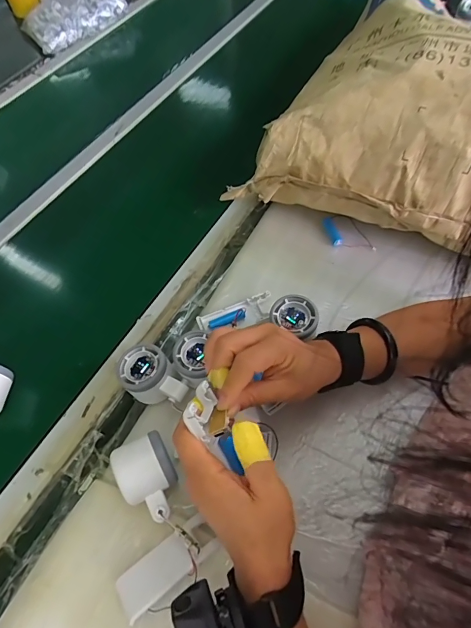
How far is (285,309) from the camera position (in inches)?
18.31

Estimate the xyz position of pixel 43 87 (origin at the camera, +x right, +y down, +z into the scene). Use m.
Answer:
(-0.467, -0.550, 0.934)

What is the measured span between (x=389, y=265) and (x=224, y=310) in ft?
0.80

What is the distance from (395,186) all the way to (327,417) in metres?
0.28

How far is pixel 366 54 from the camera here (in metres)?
0.51

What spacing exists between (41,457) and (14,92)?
0.88 m

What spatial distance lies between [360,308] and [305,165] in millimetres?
197

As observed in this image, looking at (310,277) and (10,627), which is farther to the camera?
(310,277)

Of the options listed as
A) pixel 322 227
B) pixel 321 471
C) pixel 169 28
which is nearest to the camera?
pixel 321 471

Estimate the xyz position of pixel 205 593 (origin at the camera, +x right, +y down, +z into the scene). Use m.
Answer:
(-0.021, 0.192, 0.265)

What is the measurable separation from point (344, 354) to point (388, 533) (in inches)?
6.32

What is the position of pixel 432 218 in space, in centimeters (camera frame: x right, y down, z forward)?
(23.6, -11.5, 46.1)

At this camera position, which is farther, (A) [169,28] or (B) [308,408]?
(A) [169,28]

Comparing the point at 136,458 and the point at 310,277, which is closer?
the point at 136,458

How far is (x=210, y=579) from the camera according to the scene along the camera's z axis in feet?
1.16

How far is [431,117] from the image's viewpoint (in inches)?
16.62

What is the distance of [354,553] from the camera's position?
369 mm

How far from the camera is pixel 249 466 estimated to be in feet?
0.87

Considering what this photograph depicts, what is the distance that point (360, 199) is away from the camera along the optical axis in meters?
0.48

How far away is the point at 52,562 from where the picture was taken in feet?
1.26

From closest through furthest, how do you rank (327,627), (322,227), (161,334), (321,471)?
(327,627)
(321,471)
(161,334)
(322,227)

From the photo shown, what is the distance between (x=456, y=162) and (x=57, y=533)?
58.5cm

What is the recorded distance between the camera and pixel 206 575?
354 mm
